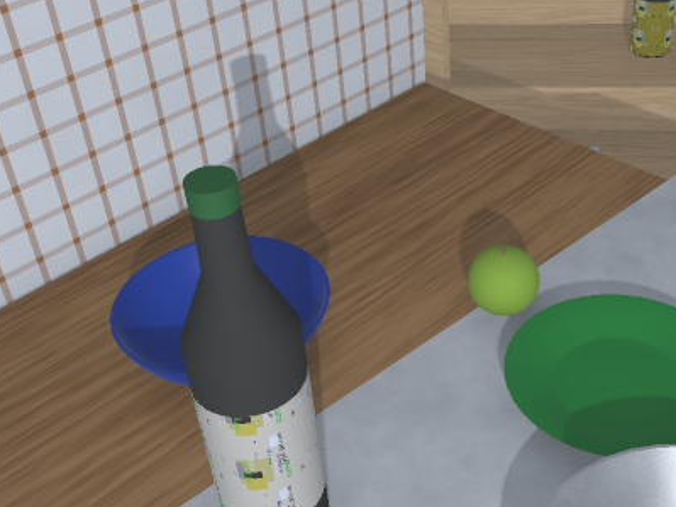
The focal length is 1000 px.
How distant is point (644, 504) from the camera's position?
0.71 metres

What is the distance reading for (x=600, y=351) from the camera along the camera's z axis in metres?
0.85

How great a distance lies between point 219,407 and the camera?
62.8 centimetres

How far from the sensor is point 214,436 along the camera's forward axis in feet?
2.14

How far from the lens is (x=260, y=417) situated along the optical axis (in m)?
0.63

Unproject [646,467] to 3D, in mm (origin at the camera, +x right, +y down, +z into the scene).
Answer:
(224, 156, 708)

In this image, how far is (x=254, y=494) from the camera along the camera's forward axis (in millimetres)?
673

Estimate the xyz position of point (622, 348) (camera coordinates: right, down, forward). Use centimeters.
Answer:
(24.8, 8.3, 85.2)

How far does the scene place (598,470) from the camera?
70.1 cm

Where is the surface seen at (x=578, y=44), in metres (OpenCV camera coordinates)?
(0.438, -0.381, 1.793)

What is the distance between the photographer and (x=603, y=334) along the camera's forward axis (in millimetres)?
866

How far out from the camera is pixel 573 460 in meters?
0.76
